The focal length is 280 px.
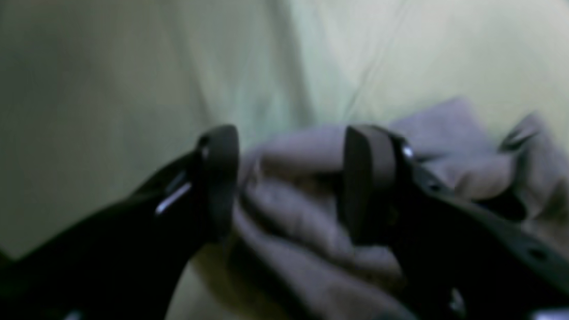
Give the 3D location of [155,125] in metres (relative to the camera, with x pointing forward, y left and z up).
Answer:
(0.203, 0.091, 0.025)

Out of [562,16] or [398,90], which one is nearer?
[398,90]

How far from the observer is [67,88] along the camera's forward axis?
7.74 inches

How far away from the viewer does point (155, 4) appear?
23.1cm

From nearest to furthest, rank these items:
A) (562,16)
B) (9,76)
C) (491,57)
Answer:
(9,76), (491,57), (562,16)

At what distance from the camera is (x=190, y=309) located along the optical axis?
0.17 metres

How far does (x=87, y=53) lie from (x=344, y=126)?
0.20m

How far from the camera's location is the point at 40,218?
0.17 m

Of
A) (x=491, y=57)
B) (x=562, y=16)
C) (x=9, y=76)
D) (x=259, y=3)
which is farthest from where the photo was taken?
(x=562, y=16)

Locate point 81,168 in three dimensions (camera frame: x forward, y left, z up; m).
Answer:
(0.184, 0.130, -0.006)

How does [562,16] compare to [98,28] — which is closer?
[98,28]

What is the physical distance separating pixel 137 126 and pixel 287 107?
111mm

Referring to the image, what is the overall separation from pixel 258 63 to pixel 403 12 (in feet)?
0.58

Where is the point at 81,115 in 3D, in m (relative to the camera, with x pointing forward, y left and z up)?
(0.194, 0.137, 0.030)

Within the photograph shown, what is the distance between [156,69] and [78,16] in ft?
0.23

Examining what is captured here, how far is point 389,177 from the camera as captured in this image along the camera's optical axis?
0.288 ft

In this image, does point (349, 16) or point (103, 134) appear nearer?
point (103, 134)

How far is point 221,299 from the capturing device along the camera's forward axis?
17.5cm

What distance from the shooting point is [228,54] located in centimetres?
23.3

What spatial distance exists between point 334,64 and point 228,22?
99mm

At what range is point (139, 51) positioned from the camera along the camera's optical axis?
8.52 inches

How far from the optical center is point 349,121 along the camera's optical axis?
239 mm

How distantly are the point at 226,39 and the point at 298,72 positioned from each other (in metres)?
0.07
